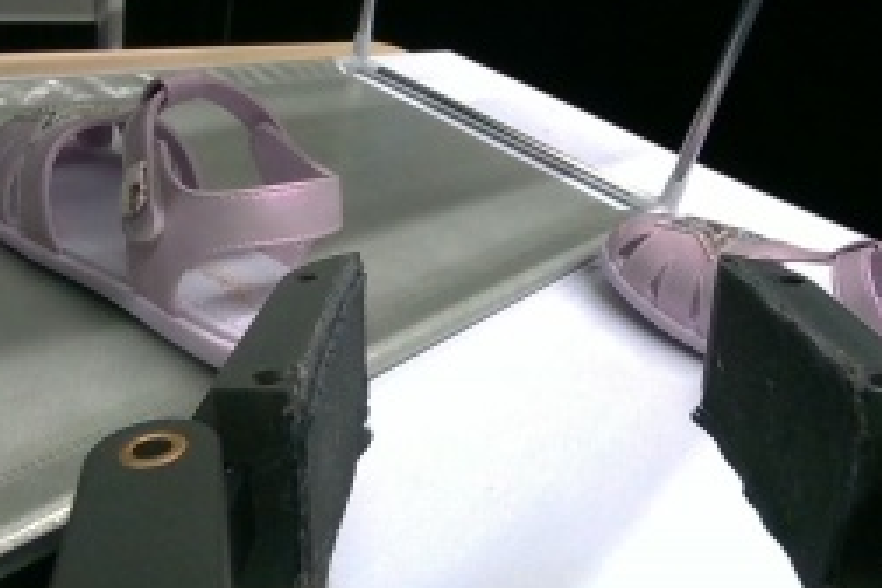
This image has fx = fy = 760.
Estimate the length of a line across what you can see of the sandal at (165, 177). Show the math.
True size ≈ 8.1 cm
Edge pixels: (99, 291), (223, 80)
Size in pixels = sqrt((223 - 99)^2 + (291 - 80)^2) = 245 px
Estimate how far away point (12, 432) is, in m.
0.203
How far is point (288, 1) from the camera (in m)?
1.793
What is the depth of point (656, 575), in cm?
22.0
